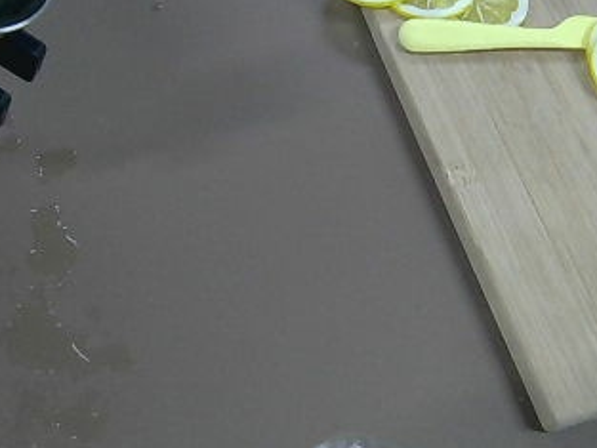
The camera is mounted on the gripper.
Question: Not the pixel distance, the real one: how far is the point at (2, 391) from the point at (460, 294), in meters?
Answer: Approx. 0.244 meters.

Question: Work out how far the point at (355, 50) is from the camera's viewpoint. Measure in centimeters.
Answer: Approx. 55.7 centimeters.

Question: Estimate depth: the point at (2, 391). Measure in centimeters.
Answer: Approx. 44.1 centimeters.

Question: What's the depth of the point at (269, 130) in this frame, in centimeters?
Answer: Approx. 52.4 centimeters.

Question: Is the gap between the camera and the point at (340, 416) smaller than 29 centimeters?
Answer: Nope.

